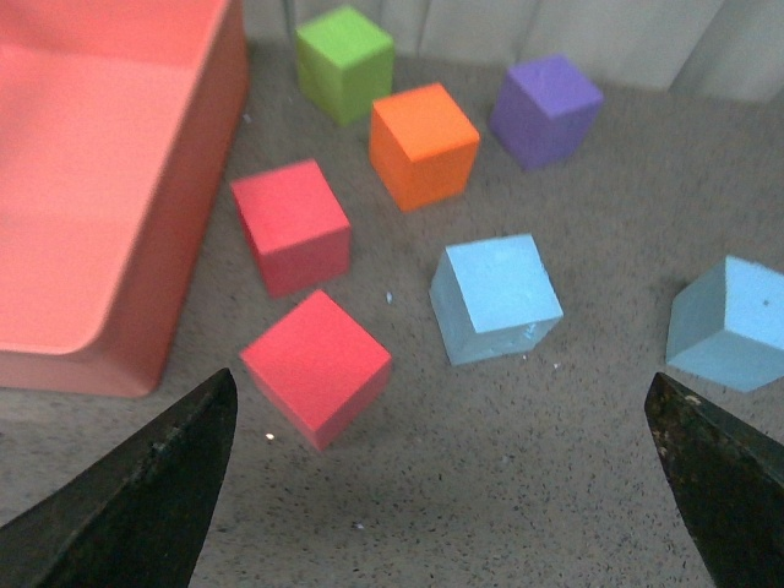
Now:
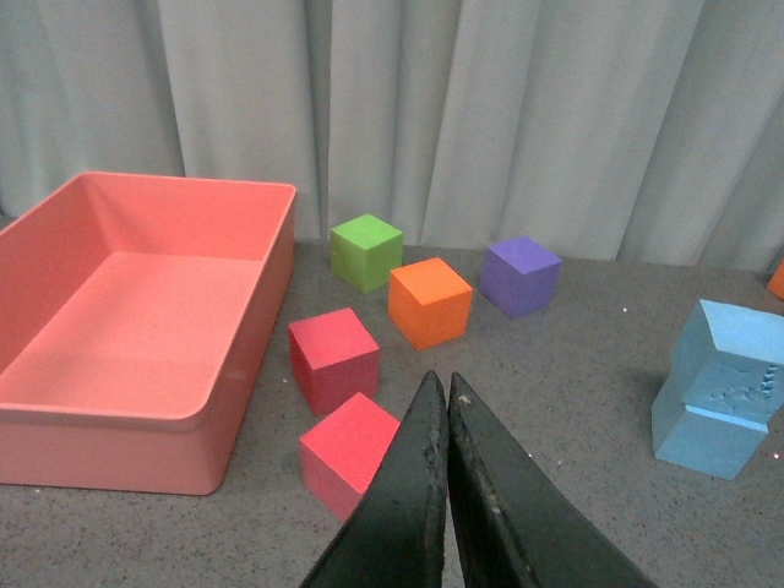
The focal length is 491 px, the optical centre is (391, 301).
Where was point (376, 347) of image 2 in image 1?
[345, 221]
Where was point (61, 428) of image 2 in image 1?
out of view
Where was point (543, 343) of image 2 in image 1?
[559, 207]
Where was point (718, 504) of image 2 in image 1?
hidden
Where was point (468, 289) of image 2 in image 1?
[473, 137]
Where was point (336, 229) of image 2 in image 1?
[303, 30]
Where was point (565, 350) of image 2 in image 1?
[584, 219]
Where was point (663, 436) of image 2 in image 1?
[682, 345]
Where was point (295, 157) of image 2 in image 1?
out of view
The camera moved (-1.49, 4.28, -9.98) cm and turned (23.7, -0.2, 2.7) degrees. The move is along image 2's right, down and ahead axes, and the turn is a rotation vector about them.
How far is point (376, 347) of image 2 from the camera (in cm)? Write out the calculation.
Same point in image 1: (345, 221)
Lens distortion: small
Without the rotation = (345, 221) rotated by (-23.7, 0.2, -2.7) degrees = (347, 430)
Shift in y = 430 - 347 = 83 px
Pixels from centre = 430 - 301 = 129 px
Depth = (focal length * move down - pixels from centre * move ahead) / shift = (491 * 4.28 - 129 * (-9.98)) / 83 = (2101.48 - (-1287.42)) / 83 = 3388.9 / 83 = 40.8 cm
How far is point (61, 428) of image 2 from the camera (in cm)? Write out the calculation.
Same point in image 1: out of view, so can't triangulate
Estimated depth: about 29.4 cm
